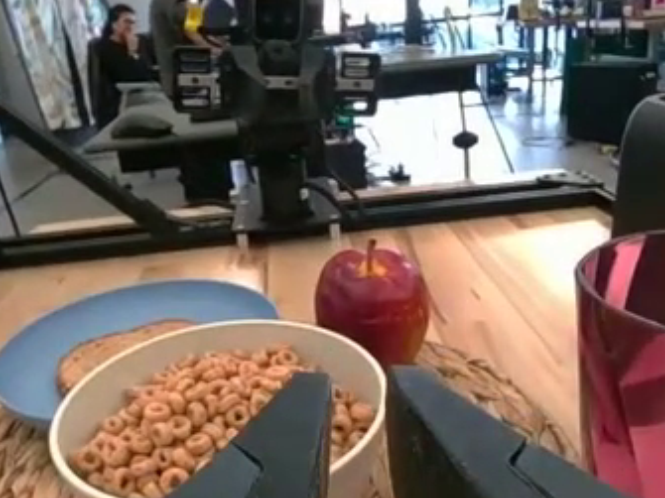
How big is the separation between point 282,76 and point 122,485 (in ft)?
1.330

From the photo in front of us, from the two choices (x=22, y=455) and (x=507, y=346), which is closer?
(x=22, y=455)

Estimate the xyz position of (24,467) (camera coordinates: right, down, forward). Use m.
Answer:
(-0.181, 0.129, 0.365)

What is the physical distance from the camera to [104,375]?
0.316 metres

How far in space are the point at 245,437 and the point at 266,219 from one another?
26.51 inches

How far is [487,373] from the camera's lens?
1.420 ft

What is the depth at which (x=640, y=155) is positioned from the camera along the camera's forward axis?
0.385 meters

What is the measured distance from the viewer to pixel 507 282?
0.578 meters

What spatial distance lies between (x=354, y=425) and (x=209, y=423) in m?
0.064

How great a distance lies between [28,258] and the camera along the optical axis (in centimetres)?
74.0

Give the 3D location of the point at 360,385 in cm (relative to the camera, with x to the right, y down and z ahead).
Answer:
(1.3, 6.6, 31.1)

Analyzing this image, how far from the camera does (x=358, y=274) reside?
1.291 ft

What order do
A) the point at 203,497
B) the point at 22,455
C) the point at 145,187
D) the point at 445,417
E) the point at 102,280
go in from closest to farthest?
the point at 203,497
the point at 445,417
the point at 22,455
the point at 102,280
the point at 145,187

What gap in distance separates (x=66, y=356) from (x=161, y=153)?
2.543ft

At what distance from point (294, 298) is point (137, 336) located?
160 millimetres

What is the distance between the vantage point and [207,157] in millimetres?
1191

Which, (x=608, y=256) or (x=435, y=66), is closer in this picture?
(x=608, y=256)

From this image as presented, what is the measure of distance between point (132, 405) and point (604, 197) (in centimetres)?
64.2

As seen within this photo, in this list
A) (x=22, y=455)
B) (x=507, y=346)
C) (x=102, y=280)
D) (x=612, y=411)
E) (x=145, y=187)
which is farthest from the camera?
(x=145, y=187)

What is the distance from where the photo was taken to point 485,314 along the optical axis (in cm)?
52.5

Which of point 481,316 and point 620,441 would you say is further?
point 481,316

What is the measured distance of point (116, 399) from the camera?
12.48 inches

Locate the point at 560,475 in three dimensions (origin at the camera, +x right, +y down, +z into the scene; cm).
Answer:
(2.4, 2.3, 6.6)
